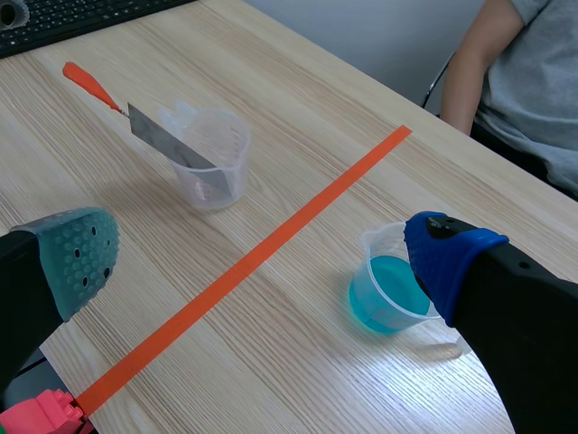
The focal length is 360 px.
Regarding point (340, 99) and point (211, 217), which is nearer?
point (211, 217)

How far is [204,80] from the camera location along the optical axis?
1.842 ft

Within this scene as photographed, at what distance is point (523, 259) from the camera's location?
0.077m

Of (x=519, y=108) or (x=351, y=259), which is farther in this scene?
(x=519, y=108)

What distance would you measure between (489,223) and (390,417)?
281 millimetres

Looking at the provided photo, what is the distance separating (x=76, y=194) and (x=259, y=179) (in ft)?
0.722

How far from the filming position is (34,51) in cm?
55.3

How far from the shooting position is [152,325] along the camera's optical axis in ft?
1.126

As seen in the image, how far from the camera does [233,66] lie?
1.936 feet

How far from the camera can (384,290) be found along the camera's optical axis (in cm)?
36.6

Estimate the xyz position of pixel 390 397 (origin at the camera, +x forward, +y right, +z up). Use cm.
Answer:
(33.1, 9.1, -17.2)

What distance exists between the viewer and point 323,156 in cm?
49.8

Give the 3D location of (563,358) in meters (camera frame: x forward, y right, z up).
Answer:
(0.062, 0.048, -0.026)

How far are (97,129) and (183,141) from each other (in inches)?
6.32

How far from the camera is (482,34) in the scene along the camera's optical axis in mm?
719

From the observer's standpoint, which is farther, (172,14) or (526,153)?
(526,153)

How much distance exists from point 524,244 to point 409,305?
0.210m
